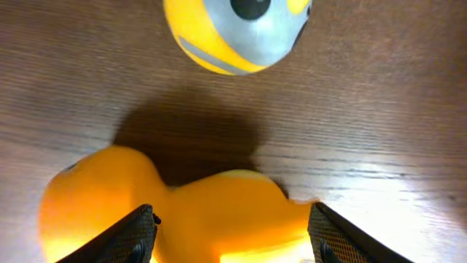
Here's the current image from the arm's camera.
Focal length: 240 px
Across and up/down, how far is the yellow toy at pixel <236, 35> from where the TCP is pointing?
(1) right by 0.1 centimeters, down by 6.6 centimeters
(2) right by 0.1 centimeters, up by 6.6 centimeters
2
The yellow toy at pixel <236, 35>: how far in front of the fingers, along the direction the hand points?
1.6 centimeters
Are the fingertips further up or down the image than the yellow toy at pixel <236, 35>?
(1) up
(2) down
2
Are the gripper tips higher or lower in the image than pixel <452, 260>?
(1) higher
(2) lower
1
